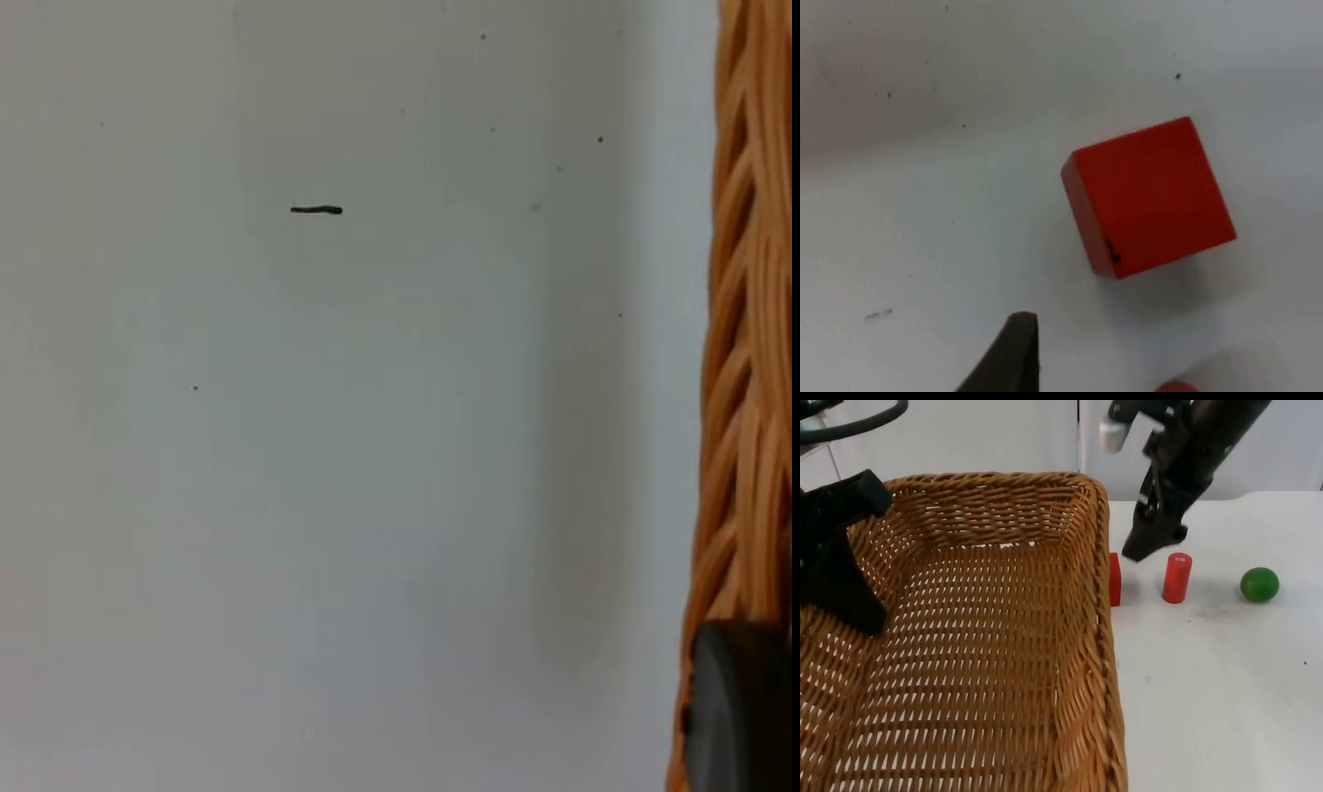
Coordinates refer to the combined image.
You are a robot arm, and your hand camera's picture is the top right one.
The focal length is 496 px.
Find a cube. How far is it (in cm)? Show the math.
Pixel: (1149, 199)
Edges: (1124, 135), (1168, 263)
Size in the image = sqrt((1168 - 1124)^2 + (263 - 135)^2) = 135 px
True size: about 5.0 cm
Depth = focal length * true size / size in the image = 496 * 5.0 / 135 = 18.4 cm
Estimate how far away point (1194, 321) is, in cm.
23.6
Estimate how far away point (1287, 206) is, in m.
0.248
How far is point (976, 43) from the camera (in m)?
0.234
